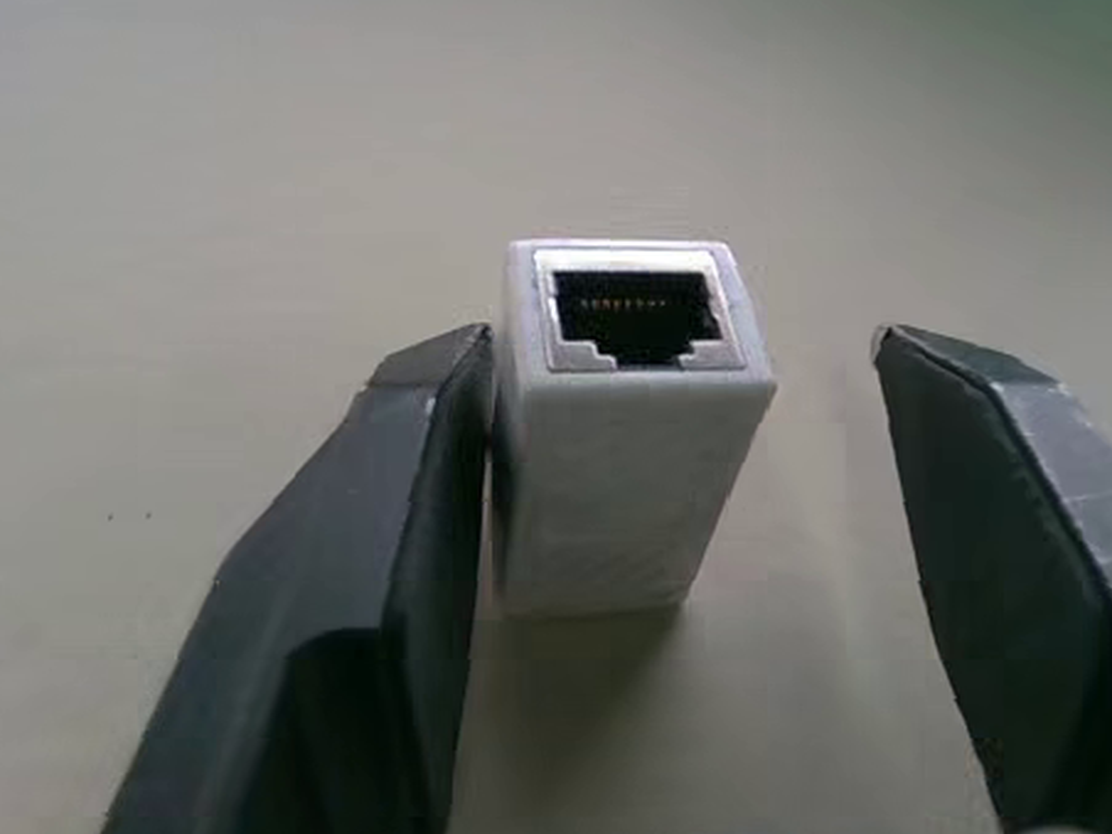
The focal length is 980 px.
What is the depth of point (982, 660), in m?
0.083
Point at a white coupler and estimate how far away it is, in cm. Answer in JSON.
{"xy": [631, 417], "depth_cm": 8.3}
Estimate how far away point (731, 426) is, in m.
0.087
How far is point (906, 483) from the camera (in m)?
0.100
